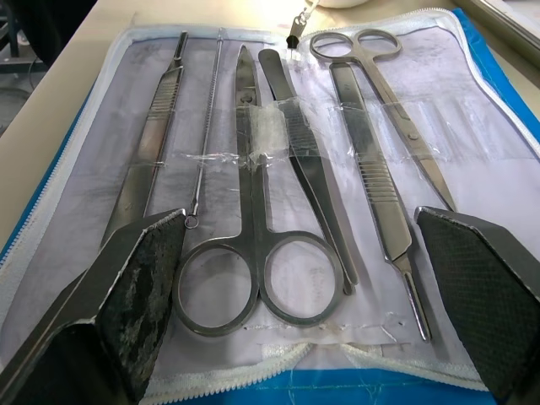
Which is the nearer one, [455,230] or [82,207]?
[455,230]

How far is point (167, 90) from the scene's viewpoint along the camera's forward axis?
0.144 meters

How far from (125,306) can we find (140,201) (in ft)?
0.172

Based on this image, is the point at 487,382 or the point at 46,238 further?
the point at 46,238

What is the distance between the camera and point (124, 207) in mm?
106

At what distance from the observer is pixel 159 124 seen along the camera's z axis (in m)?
0.131

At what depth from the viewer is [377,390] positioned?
0.076m

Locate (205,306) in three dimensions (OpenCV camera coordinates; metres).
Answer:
(-0.017, 0.030, 0.090)

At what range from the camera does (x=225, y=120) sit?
134mm

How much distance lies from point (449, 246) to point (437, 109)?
3.03 inches

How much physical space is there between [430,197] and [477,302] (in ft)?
0.151

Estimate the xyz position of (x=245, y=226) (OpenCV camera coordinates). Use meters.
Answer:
(-0.007, 0.009, 0.103)

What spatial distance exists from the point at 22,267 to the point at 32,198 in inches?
1.06

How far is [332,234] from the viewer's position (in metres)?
0.101

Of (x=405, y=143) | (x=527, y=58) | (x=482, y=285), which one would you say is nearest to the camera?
(x=482, y=285)

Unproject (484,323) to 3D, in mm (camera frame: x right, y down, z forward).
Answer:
(45, 27, 68)

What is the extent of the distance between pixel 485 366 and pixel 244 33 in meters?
0.176

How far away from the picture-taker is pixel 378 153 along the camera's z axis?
0.117 meters

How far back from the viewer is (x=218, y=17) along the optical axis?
0.652 ft

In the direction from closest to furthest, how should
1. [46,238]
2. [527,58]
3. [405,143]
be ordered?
1. [46,238]
2. [405,143]
3. [527,58]

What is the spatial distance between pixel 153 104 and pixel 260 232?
7.7cm

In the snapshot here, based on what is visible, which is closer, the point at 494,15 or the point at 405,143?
the point at 405,143

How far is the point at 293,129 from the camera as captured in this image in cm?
12.5
